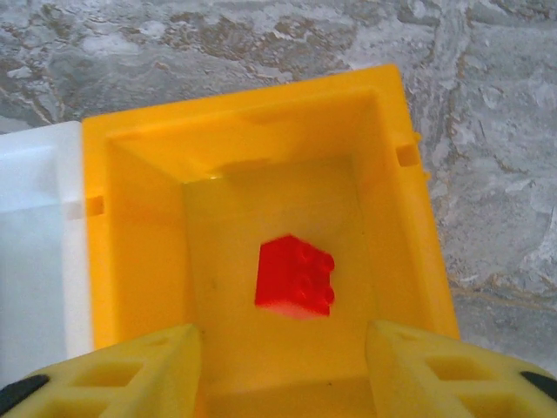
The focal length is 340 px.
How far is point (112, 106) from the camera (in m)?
0.214
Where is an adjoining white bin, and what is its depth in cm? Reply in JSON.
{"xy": [45, 306], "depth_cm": 19.8}
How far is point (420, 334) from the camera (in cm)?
7.9
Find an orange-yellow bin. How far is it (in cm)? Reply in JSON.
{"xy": [194, 182], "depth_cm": 19.7}
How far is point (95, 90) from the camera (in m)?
0.217
